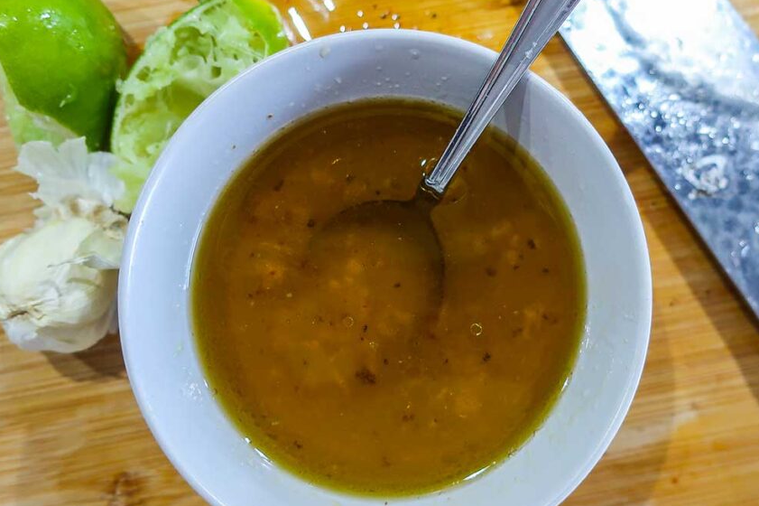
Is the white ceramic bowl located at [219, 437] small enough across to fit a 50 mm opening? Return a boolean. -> False
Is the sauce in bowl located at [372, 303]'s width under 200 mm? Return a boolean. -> True
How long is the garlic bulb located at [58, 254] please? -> 54 mm
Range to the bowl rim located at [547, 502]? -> 207 mm
